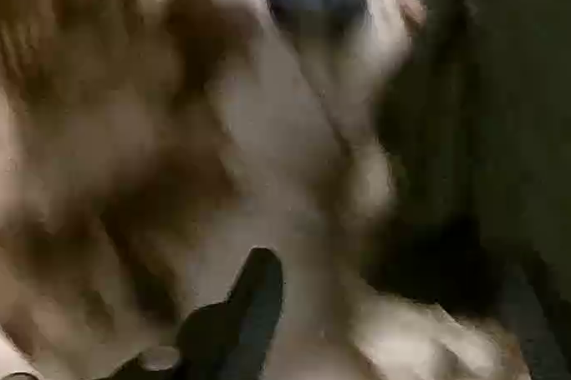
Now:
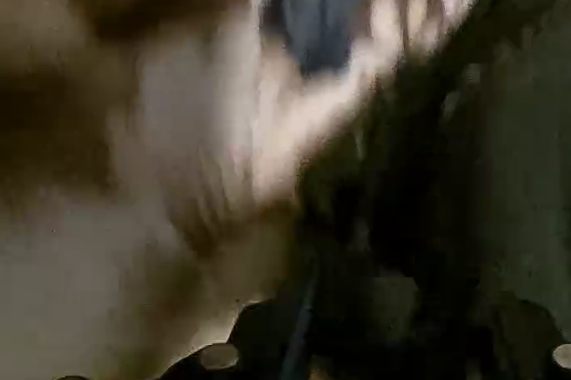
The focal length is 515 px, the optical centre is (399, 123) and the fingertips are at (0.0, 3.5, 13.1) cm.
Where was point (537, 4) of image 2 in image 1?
out of view
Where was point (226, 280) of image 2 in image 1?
[358, 210]
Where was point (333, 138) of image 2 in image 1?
[394, 71]
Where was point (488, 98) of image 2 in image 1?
out of view
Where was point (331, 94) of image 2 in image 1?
[368, 38]
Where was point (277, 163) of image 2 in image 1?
[355, 110]
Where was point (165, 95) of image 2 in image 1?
[244, 119]
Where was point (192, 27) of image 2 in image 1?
[233, 67]
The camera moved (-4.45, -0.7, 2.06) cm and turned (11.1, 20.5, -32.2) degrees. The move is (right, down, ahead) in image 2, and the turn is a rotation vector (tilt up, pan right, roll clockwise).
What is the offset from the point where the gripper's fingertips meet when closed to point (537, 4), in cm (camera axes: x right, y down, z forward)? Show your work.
Match in image 1: out of view, so can't triangulate
Estimated depth: about 23.3 cm
Right of the camera: about 6.5 cm
Down from the camera: about -5.6 cm
From the fingertips = (right, down, depth) - fingertips = (6.5, -5.6, 23.3) - (0.0, 3.5, 13.1) = (6.5, -9.1, 10.2) cm
Would closing now pinch that exact spot? no
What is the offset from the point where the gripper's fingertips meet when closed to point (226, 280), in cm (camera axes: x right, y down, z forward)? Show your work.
Match in image 1: (358, 210)
Lens distortion: too large to triangulate
Estimated depth: about 13.4 cm
Right of the camera: about -4.9 cm
Down from the camera: about 4.4 cm
From the fingertips = (right, down, depth) - fingertips = (-4.9, 4.4, 13.4) - (0.0, 3.5, 13.1) = (-4.9, 0.9, 0.3) cm
Would closing now pinch that exact spot? maybe
